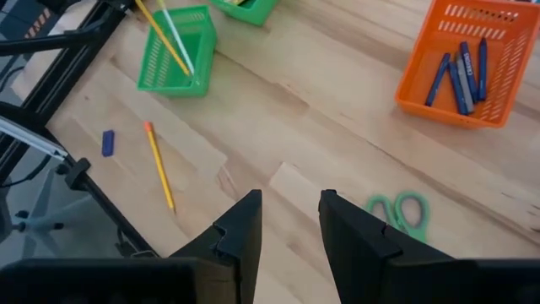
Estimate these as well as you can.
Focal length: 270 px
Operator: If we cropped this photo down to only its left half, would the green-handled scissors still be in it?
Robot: no
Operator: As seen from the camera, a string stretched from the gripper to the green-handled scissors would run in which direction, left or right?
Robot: right
